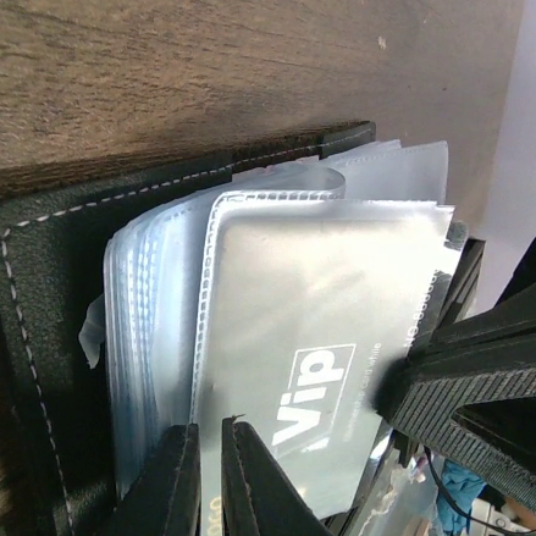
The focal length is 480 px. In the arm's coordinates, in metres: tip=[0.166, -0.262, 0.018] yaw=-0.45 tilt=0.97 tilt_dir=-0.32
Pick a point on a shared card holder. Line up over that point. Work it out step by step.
Shared card holder: at (32, 346)
Going straight down, the gripper lands at: (204, 449)
Gap right in the picture ≈ -0.030 m
Gap up in the picture ≈ 0.033 m
Picture right, in the arm's axes = (cos(yaw), sin(yaw)) = (cos(-0.45), sin(-0.45)) = (0.900, -0.435)
Picture up, in the arm's axes = (-sin(yaw), cos(yaw)) = (0.435, 0.900)
Move = gap right × picture right + gap up × picture up = -0.030 × (0.900, -0.435) + 0.033 × (0.435, 0.900) = (-0.013, 0.043) m
New position = tip + move = (0.166, -0.262) + (-0.013, 0.043) = (0.153, -0.219) m
Length of the move = √((-0.013)² + 0.043²) = 0.045 m
Lined up to begin with (within 0.02 m)? 0.045 ≥ 0.02, so no
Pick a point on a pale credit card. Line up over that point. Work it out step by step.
Pale credit card: at (324, 299)
Going straight down, the gripper lands at: (204, 449)
Gap right in the picture ≈ 0.023 m
Gap up in the picture ≈ 0.027 m
Picture right, in the arm's axes = (cos(yaw), sin(yaw)) = (cos(-0.45), sin(-0.45)) = (0.900, -0.435)
Picture up, in the arm's axes = (-sin(yaw), cos(yaw)) = (0.435, 0.900)
Move = gap right × picture right + gap up × picture up = 0.023 × (0.900, -0.435) + 0.027 × (0.435, 0.900) = (0.032, 0.014) m
New position = tip + move = (0.166, -0.262) + (0.032, 0.014) = (0.198, -0.248) m
Length of the move = √(0.032² + 0.014²) = 0.035 m
Lined up to begin with (within 0.02 m)? 0.035 ≥ 0.02, so no
